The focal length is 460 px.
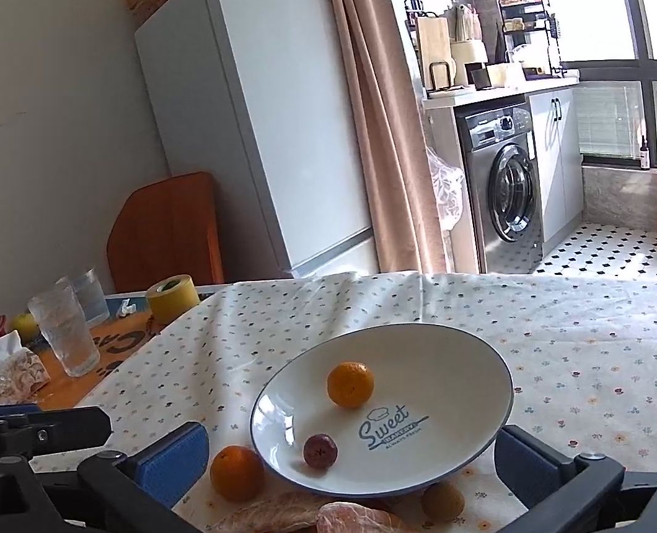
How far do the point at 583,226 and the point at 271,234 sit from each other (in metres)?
2.169

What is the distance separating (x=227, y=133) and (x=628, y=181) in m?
2.381

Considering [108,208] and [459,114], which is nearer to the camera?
[108,208]

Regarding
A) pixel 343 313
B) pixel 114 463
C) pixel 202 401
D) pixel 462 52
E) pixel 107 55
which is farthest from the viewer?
pixel 462 52

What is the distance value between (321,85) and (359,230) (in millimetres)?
449

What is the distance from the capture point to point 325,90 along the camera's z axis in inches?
49.39

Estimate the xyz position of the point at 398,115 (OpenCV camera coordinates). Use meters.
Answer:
(0.208, -0.467, 1.359)

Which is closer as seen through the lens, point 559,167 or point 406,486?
point 406,486

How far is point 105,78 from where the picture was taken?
1.329 metres

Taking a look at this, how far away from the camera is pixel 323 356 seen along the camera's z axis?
1.420 feet

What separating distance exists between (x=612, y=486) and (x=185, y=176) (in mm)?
1413

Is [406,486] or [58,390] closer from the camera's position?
[406,486]

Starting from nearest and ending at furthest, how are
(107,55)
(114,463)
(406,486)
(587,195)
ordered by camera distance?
1. (114,463)
2. (406,486)
3. (107,55)
4. (587,195)

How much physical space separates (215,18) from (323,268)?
752mm

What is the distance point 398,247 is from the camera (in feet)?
4.748

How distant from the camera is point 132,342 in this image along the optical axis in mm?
670

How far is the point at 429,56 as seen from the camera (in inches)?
65.57

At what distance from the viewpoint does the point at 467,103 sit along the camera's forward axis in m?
1.640

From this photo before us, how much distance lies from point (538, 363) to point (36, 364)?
0.671 meters

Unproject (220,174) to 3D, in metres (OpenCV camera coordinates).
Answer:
(-0.307, -0.267, 1.285)

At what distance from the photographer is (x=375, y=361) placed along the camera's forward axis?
427mm

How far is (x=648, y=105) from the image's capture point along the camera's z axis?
2099mm

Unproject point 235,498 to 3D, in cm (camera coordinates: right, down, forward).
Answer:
(-7.3, 17.4, 31.5)
